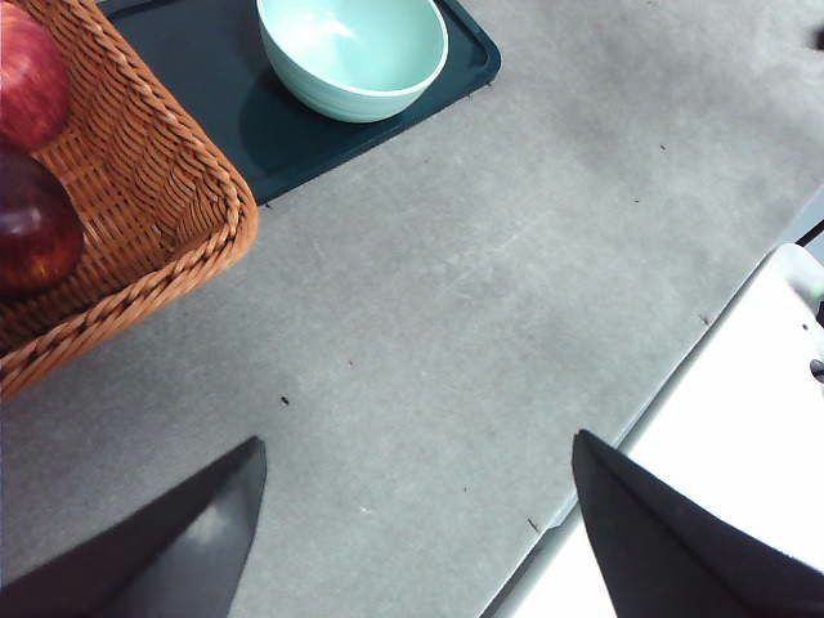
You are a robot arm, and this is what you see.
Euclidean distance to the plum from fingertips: 8.5 inches
